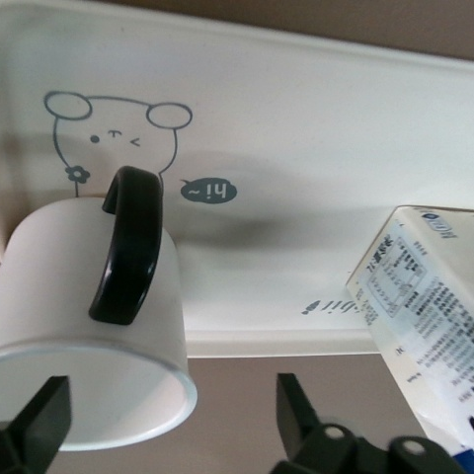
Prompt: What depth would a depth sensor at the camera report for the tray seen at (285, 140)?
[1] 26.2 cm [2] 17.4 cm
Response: [2]

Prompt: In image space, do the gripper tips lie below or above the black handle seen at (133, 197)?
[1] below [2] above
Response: [1]

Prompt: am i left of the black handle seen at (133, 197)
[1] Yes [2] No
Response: [2]

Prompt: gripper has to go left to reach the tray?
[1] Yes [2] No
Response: [2]

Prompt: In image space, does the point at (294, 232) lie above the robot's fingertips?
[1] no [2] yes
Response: [2]

